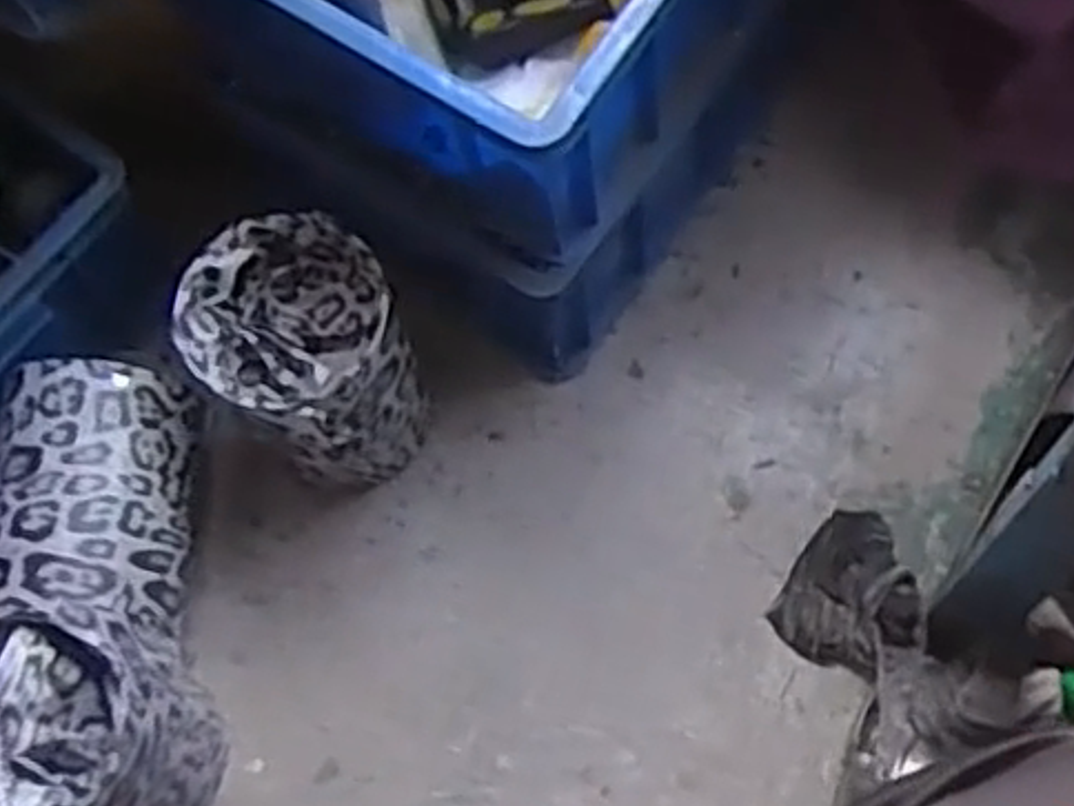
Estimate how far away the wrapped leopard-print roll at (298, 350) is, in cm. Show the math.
Edge pixels: (319, 211), (321, 483)
True span ≈ 17.3 cm
Apparent span = √((321 − 319)² + (483 − 211)²) = 272 px
Focal length ≈ 1340 px
Distance from the camera = focal length × true span / apparent span = 1340 × 17.3 / 272 = 85.2 cm
